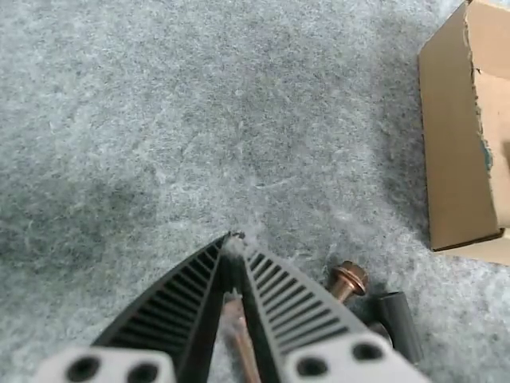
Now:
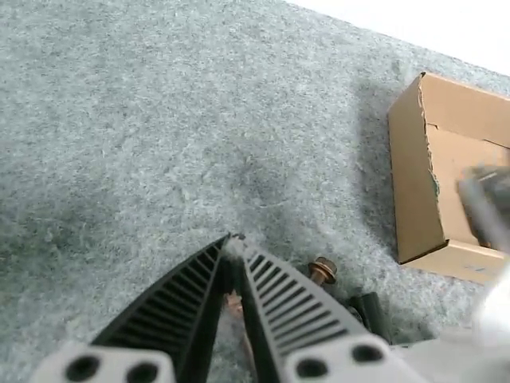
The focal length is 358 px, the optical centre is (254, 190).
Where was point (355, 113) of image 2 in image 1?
[377, 58]
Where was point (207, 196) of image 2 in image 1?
[189, 177]
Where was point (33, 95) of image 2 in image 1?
out of view
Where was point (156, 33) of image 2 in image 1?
out of view
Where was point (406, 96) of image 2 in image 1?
[444, 31]
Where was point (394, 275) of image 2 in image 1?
[426, 265]
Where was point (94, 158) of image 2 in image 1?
[40, 134]
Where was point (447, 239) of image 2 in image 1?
[501, 228]
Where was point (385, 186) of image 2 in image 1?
[414, 151]
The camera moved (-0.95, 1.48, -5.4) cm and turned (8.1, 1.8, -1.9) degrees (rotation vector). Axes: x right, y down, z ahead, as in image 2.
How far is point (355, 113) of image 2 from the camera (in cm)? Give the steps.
In image 1: (377, 58)
Lens distortion: small
Corrected for the turn = (377, 58) rotated by (-8.1, -1.8, 1.9) degrees = (363, 118)
Disparity in x = 363 - 355 = 8 px, too small to triangulate
Estimated depth ~ 32.3 cm
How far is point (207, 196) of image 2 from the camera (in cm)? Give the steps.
In image 1: (189, 177)
Lens distortion: small
Corrected for the turn = (189, 177) rotated by (-8.1, -1.8, 1.9) degrees = (177, 225)
Disparity in x = 177 - 207 = -30 px
Pixels from centre = 177 - 254 = -77 px
Depth = (focal length * move right - pixels from centre * move ahead) / disparity = (358 * (-0.95) - (-77) * (-5.4)) / (-30) = (-340.1 - 415.8) / (-30) = -755.9 / (-30) = 25.2 cm
